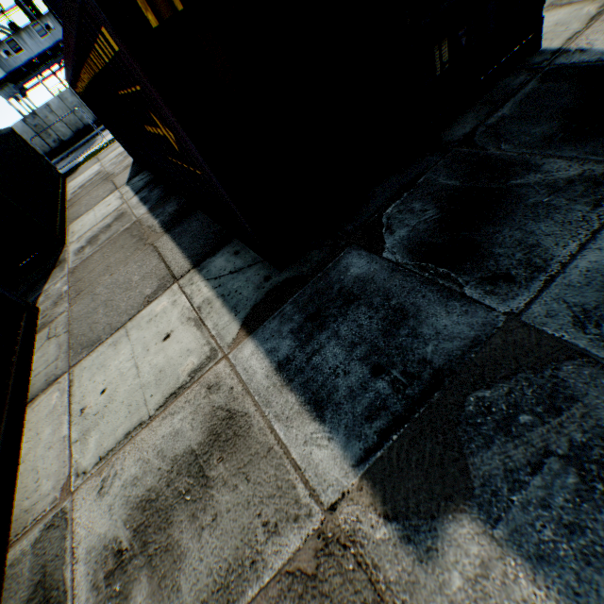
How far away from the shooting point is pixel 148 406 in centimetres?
343

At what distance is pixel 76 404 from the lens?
4.00m

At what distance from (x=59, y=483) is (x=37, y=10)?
48.6m

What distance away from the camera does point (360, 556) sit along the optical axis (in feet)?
6.13

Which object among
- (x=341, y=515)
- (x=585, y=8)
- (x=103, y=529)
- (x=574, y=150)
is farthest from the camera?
(x=585, y=8)

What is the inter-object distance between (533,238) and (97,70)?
5.85 metres

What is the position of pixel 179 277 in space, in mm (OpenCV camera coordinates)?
(-1990, -392, 4918)

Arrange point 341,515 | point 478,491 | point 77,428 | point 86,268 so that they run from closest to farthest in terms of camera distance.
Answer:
point 478,491 < point 341,515 < point 77,428 < point 86,268

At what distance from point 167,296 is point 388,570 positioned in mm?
4265

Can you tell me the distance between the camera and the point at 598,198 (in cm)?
267

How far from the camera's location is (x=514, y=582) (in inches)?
61.2

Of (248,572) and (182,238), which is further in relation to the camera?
(182,238)

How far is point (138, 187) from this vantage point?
9.51m

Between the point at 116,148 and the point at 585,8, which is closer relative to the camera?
the point at 585,8

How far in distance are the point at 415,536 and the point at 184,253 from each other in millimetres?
5061

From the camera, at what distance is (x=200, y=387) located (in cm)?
327

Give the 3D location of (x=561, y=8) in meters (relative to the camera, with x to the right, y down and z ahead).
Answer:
(4.39, -4.99, 5.12)

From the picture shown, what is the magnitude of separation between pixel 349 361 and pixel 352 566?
54.8 inches

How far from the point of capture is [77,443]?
139 inches

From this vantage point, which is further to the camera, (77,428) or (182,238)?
(182,238)

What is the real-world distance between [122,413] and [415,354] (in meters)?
3.33

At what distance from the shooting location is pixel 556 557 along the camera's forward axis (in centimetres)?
155

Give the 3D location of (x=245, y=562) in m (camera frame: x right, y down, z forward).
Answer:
(-0.39, 1.81, 2.11)
